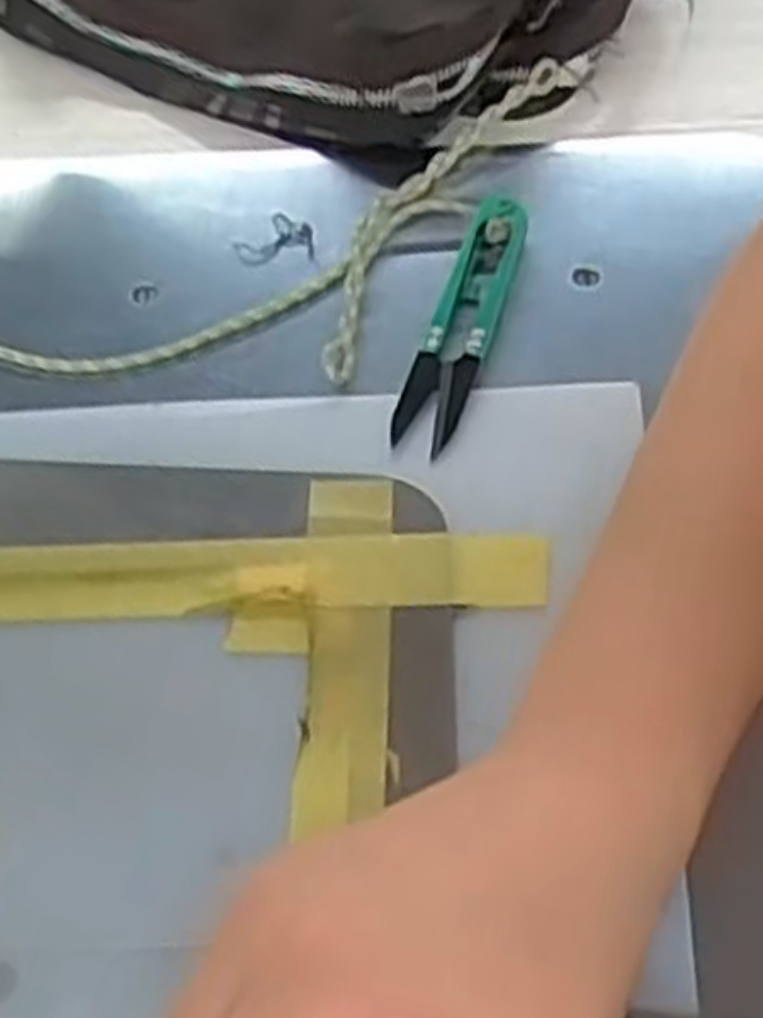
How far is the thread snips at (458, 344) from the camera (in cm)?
39.9
